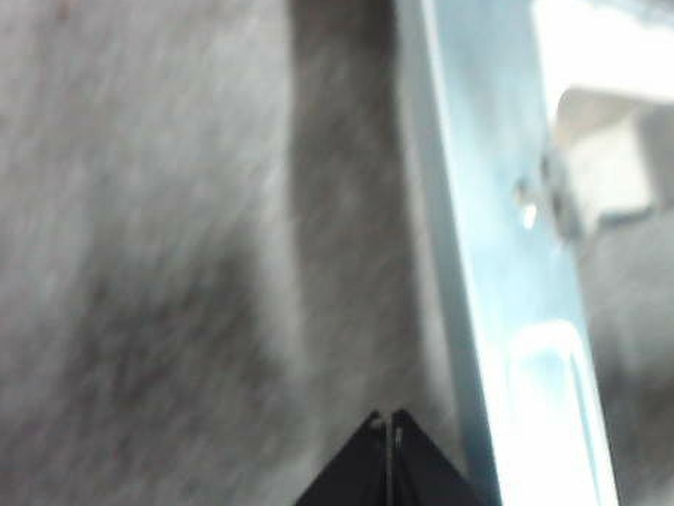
Measured from the camera, the spot at pixel 430,417 is 15 centimetres away.
Along the camera's viewing axis, the spot at pixel 244,302 is 13 centimetres out.
The segment joining the spot at pixel 537,93 and the spot at pixel 244,302 has a length of 8 centimetres.
The segment joining the spot at pixel 448,229 and the spot at pixel 235,52 has a length of 5 centimetres.
The camera sees the spot at pixel 235,52 at a depth of 13 centimetres.
The straight-line distance between the spot at pixel 383,165 and the spot at pixel 430,417 is 6 centimetres.
As far as I can tell, the spot at pixel 537,93 is 15 centimetres from the camera.
The camera is separated from the spot at pixel 448,229 by 13 centimetres.
